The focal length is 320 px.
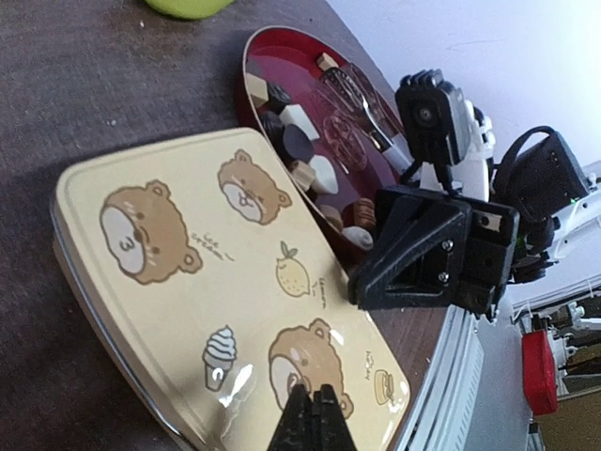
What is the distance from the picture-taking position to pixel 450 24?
52.4 cm

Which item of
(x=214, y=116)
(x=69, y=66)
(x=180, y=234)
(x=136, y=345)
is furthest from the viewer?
(x=214, y=116)

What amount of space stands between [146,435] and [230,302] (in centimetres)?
8.1

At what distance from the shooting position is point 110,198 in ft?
0.314

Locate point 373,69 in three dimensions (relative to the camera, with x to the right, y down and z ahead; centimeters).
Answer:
(12.6, -32.2, 55.2)

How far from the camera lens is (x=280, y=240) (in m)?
0.150

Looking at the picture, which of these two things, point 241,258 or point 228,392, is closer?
point 228,392

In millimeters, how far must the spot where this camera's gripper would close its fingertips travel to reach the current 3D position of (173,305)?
56

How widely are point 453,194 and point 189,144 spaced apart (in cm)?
16.1

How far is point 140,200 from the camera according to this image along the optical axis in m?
0.105

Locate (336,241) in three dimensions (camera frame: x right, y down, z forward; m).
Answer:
(0.021, 0.005, 0.233)

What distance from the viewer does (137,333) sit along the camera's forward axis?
0.285 ft

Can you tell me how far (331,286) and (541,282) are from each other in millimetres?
716

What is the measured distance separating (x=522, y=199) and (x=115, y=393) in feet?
0.936

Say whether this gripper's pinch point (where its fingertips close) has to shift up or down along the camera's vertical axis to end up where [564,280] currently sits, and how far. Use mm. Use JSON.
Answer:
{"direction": "down", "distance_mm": 54}

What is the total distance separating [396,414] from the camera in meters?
0.160

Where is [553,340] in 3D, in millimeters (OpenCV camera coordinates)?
(1006, 432, 983)

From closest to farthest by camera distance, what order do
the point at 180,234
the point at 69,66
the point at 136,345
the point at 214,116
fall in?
the point at 136,345
the point at 180,234
the point at 69,66
the point at 214,116

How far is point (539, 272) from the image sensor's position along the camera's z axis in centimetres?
40.2

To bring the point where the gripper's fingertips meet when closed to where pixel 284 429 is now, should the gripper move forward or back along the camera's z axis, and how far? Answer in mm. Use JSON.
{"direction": "back", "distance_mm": 26}

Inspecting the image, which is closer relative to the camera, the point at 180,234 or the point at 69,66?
the point at 180,234

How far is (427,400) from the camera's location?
0.911 feet

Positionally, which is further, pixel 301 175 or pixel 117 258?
pixel 301 175

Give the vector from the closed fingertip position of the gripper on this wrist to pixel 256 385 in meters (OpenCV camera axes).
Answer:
(-0.021, 0.005, 0.019)

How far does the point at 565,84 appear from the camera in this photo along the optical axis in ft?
1.463

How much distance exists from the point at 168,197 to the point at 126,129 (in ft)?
0.292

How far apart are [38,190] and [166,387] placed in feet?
0.381
